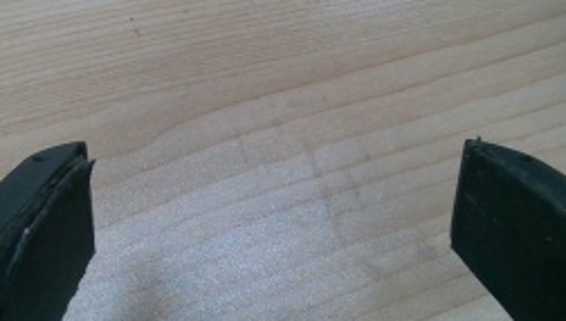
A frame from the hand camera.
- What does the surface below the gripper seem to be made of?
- It seems to be made of light-coloured wood, or something with a wood-grain finish.
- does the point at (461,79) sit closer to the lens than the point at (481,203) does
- nope
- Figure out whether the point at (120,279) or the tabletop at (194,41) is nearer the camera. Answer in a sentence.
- In the comparison between the tabletop at (194,41) and the point at (120,279), the closer to the camera is the point at (120,279).
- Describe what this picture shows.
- Two dark gripper fingers, one at each side, are open above a bare, pale wood-grain surface with a few faint smudges and nothing between them.
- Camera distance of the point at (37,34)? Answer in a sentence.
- In this image, the depth of the point at (37,34) is roughly 6.3 inches.
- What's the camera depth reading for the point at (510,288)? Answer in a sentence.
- The point at (510,288) lies at roughly 3.3 inches from the camera.
